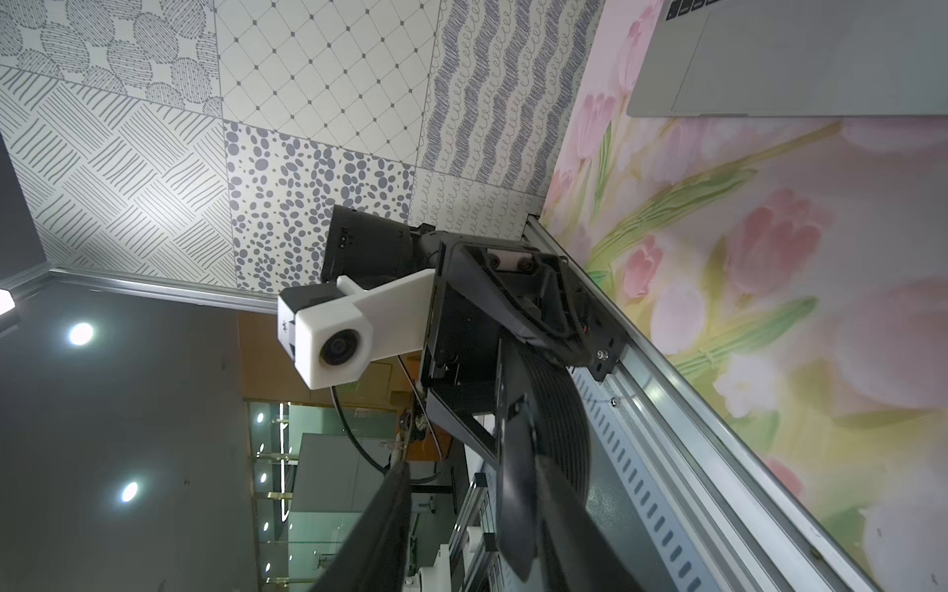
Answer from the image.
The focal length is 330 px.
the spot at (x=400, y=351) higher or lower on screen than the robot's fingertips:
higher
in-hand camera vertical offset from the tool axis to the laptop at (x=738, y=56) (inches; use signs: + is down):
-5.0
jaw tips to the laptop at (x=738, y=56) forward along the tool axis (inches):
10.8
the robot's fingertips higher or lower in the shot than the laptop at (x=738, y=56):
lower
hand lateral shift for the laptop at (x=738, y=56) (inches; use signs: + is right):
+8.9
